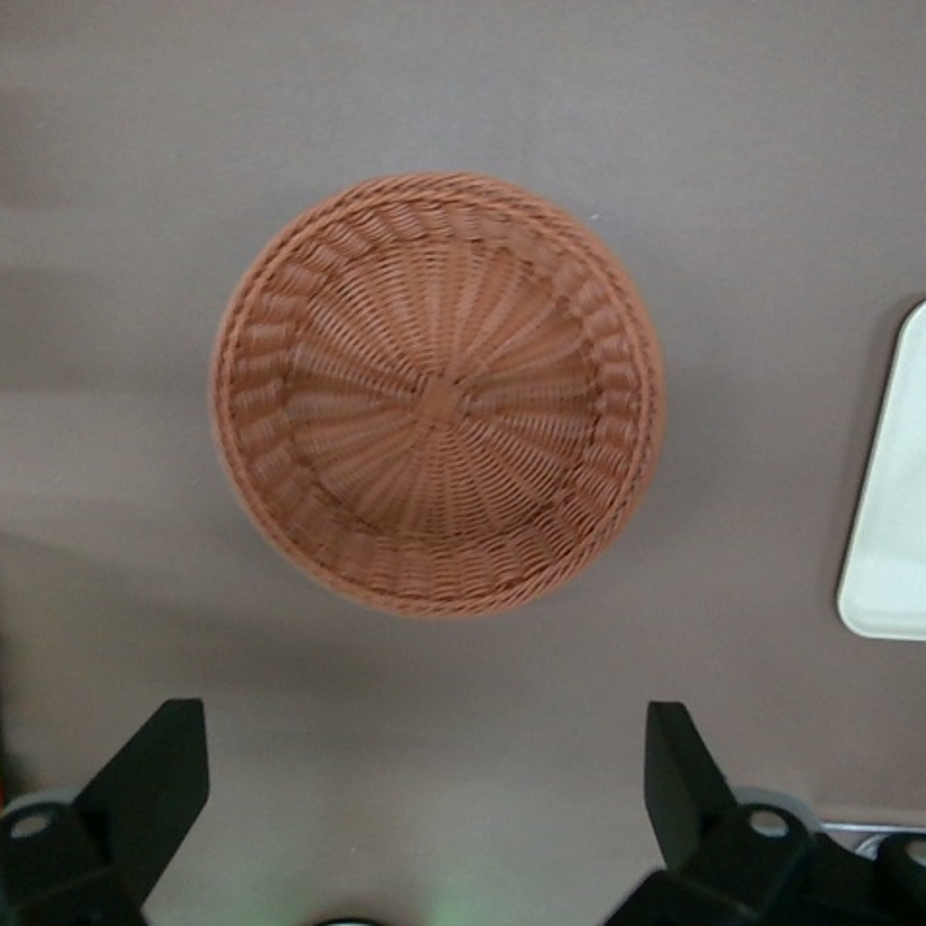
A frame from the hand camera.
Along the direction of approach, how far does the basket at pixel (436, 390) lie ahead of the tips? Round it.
About 38 cm
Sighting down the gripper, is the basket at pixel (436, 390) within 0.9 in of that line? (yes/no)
No
